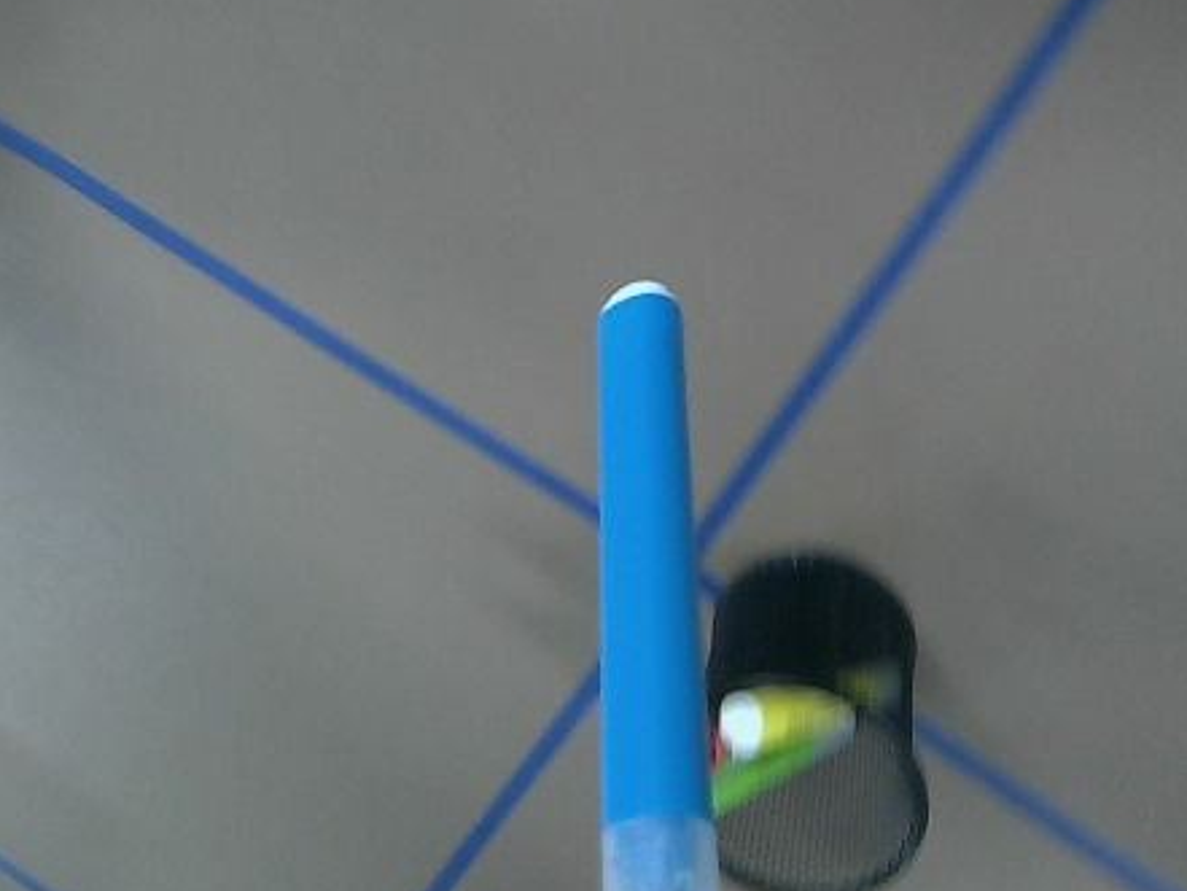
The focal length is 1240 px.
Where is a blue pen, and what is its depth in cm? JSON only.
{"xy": [658, 835], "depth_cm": 14.9}
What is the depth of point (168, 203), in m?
0.520
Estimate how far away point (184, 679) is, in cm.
61.0
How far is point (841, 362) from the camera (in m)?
0.469
